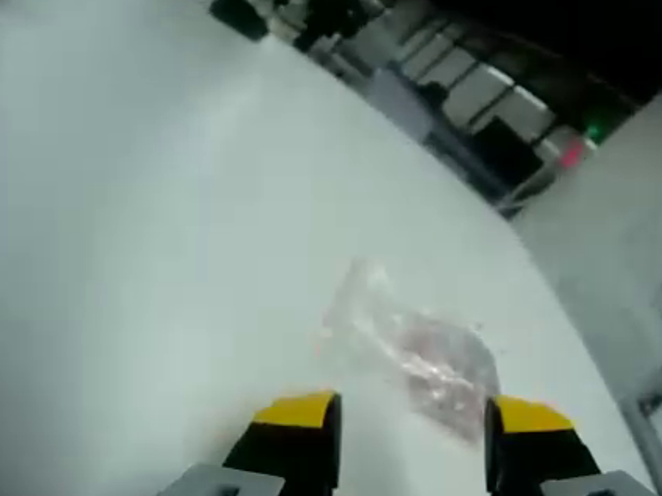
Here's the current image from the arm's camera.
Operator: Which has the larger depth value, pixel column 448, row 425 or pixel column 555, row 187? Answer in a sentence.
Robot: Pixel column 555, row 187 is deeper.
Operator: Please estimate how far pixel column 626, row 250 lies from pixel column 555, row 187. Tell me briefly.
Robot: Around 2.8 ft, point to point.
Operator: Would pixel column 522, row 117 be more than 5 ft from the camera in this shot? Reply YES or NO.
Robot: YES
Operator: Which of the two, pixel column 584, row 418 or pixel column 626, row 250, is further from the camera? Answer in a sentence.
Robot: Pixel column 626, row 250 sits farther back.
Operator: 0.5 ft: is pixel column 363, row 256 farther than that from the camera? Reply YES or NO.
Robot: YES
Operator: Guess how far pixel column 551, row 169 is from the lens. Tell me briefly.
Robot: Somewhere near 7.3 ft.
